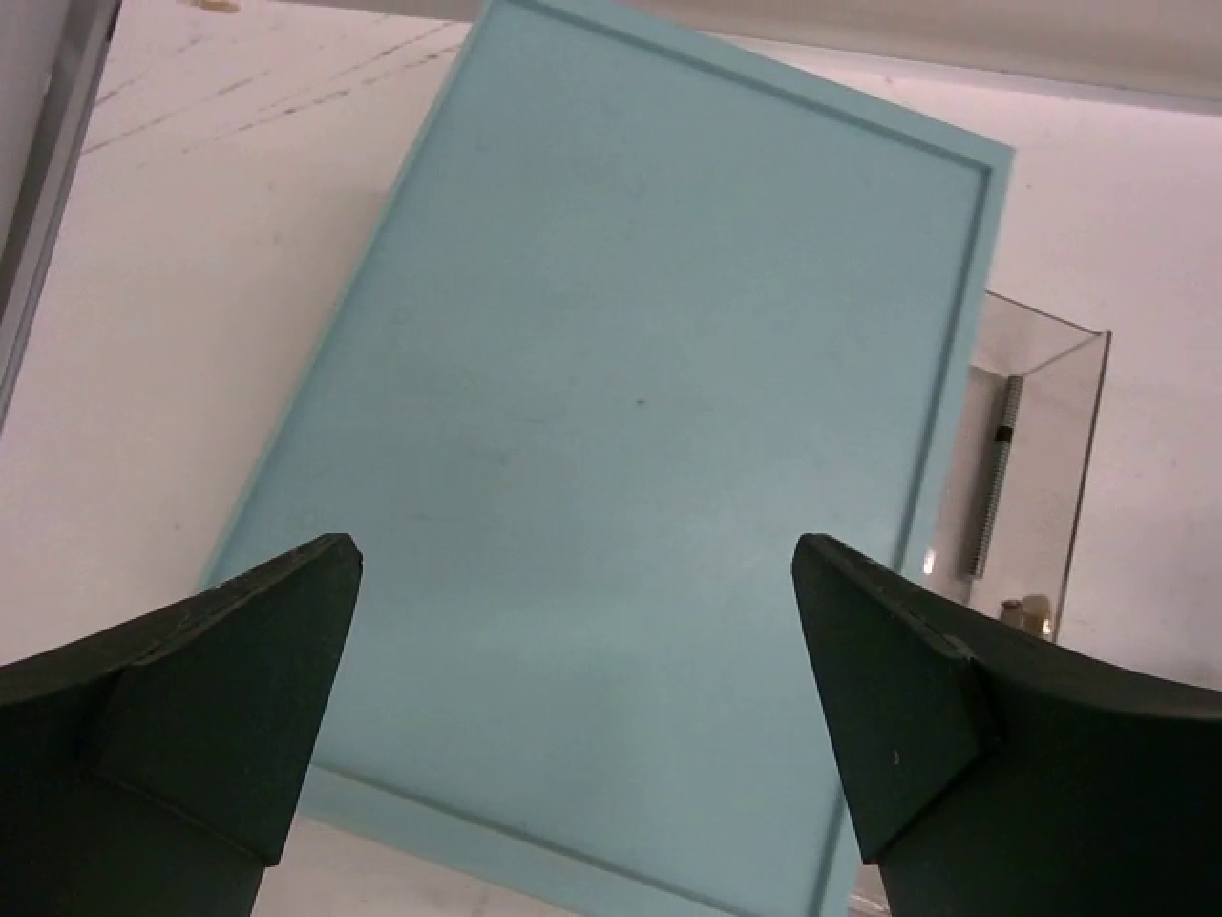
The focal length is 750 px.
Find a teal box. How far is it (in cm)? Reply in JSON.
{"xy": [648, 440], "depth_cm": 26.9}
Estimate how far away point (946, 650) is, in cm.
8.6
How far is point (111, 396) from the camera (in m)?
0.41
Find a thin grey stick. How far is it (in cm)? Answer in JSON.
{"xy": [991, 476], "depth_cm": 45.0}
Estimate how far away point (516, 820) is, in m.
0.23
